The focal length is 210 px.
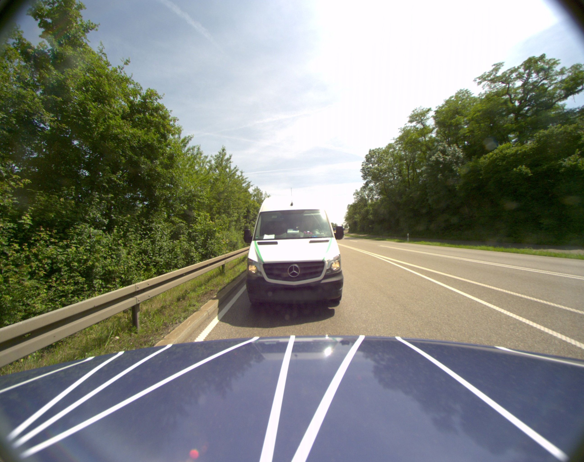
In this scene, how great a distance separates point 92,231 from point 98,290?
5.09ft

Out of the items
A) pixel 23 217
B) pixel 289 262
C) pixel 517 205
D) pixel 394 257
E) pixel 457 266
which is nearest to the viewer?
pixel 289 262

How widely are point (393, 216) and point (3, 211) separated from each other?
161ft

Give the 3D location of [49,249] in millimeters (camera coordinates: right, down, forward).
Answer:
(-4773, 313, 4008)

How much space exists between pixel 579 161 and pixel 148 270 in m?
27.7

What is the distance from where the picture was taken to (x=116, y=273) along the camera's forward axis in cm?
528

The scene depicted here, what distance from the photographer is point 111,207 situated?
226 inches

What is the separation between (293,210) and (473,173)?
79.3ft

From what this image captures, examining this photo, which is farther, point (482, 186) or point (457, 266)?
point (482, 186)

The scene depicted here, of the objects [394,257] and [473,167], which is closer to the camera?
[394,257]

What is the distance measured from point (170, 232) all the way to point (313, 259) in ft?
24.5

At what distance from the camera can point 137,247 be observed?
6525mm

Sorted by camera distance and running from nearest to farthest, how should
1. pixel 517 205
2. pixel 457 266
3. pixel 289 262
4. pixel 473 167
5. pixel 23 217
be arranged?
pixel 289 262 < pixel 23 217 < pixel 457 266 < pixel 517 205 < pixel 473 167

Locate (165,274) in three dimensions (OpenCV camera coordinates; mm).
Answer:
(-4518, 1455, 7275)

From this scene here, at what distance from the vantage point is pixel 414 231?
35036 mm

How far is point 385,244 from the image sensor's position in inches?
829

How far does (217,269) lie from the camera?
6.37 metres

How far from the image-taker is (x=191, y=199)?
1079 centimetres

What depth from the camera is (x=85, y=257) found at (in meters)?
4.88

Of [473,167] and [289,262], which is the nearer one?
[289,262]

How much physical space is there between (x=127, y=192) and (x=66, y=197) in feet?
6.30

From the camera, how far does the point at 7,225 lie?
3.69 metres

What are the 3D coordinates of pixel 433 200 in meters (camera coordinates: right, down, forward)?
(17.97, -4.19, 26.26)
